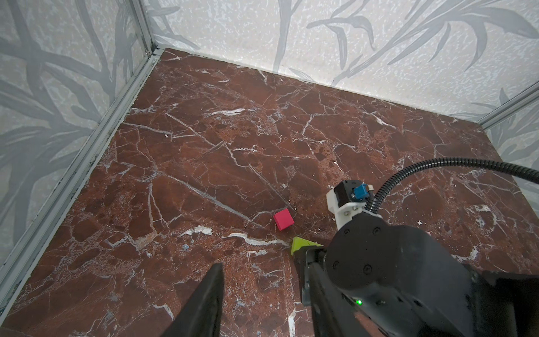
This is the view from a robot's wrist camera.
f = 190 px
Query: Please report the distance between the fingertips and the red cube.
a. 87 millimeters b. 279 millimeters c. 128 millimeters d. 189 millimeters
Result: b
